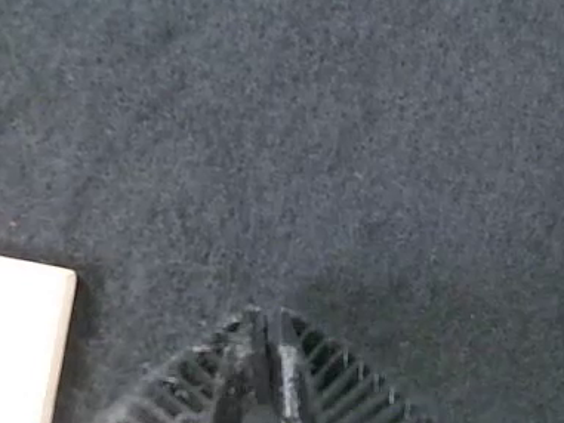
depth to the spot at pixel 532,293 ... 13.9 cm
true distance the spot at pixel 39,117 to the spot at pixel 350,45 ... 6.3 cm
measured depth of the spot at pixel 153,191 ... 13.7 cm
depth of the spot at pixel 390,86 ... 13.8 cm
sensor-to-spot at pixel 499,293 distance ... 13.9 cm
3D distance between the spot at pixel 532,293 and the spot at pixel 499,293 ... 0.7 cm
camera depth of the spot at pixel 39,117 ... 13.6 cm
